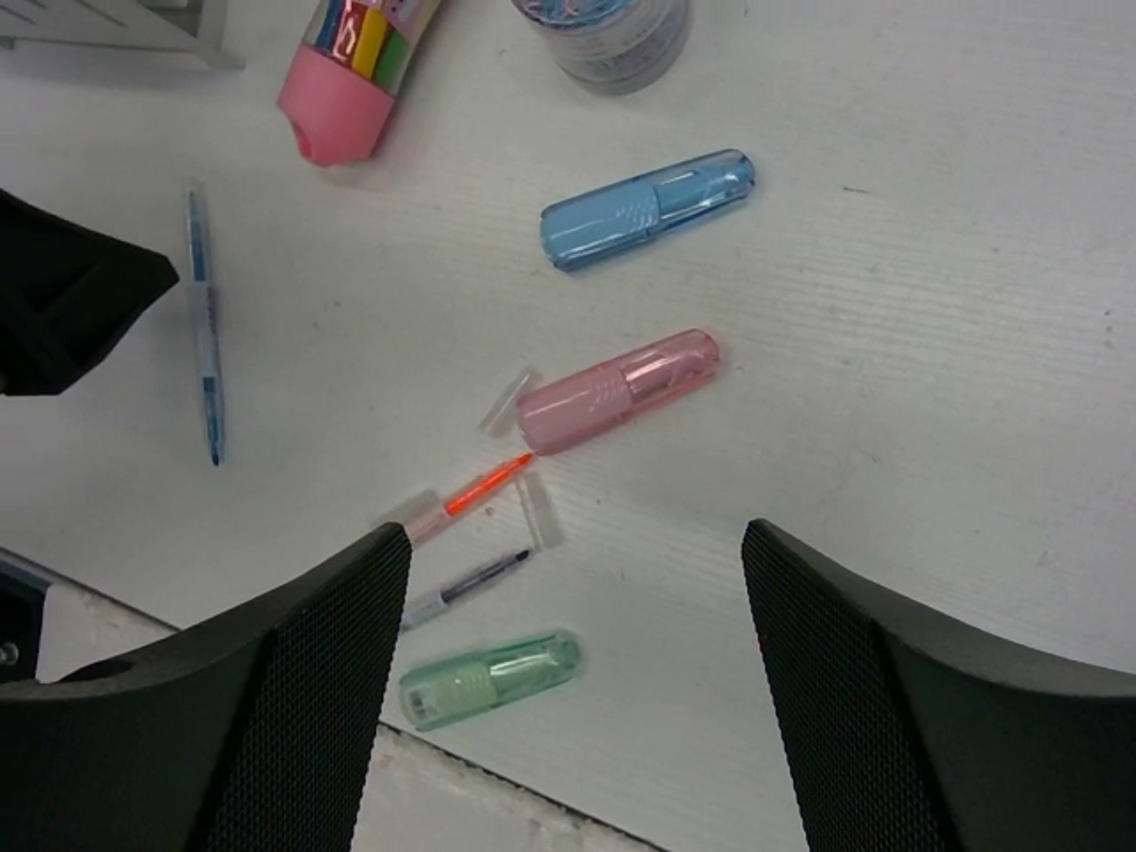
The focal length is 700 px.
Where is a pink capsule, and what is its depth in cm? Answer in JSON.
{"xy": [620, 393], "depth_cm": 27.2}
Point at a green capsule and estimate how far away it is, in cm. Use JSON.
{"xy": [492, 675], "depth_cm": 29.7}
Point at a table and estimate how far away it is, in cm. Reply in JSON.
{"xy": [923, 267], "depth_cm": 24.8}
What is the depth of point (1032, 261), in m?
0.24
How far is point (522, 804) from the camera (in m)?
0.30
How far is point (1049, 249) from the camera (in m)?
0.23
